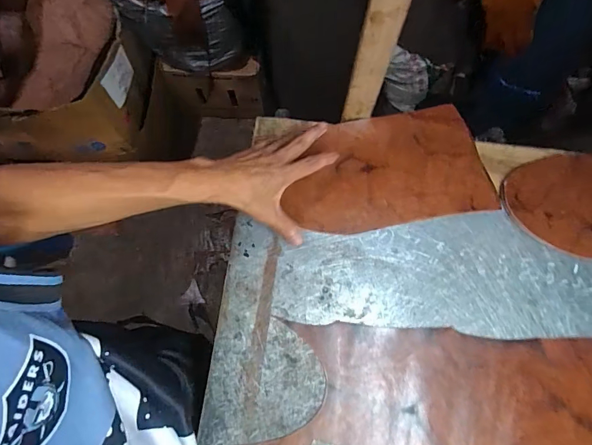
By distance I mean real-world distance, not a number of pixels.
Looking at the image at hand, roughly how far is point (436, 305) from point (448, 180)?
0.558 feet

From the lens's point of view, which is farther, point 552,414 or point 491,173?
point 491,173

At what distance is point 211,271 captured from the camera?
1397mm

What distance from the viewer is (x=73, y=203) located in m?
0.374

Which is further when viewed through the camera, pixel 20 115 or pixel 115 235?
pixel 115 235

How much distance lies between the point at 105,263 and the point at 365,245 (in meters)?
1.170

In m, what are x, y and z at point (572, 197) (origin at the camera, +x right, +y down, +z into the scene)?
(0.379, -0.034, 0.539)

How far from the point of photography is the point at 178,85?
1337mm

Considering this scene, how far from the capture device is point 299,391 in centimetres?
46.1

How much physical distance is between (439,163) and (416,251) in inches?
5.13

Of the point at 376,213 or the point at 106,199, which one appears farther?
the point at 376,213

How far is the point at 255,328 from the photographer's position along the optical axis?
47.7 centimetres

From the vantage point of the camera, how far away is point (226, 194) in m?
0.439

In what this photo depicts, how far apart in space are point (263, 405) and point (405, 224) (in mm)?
287

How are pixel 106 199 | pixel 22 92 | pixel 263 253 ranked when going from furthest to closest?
pixel 22 92 → pixel 263 253 → pixel 106 199

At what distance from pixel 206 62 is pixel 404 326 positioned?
1.109 m

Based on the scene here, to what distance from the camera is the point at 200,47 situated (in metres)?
1.220

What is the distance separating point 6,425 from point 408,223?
0.450 metres

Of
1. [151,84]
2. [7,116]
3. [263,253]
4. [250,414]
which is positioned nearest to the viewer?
[250,414]

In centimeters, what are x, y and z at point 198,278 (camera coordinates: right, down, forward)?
(-34.9, 20.0, 139.2)

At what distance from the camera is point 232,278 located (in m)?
0.489

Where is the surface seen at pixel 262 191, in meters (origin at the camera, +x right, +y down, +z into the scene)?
(-0.039, -0.036, 0.457)

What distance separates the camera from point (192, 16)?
1118 mm
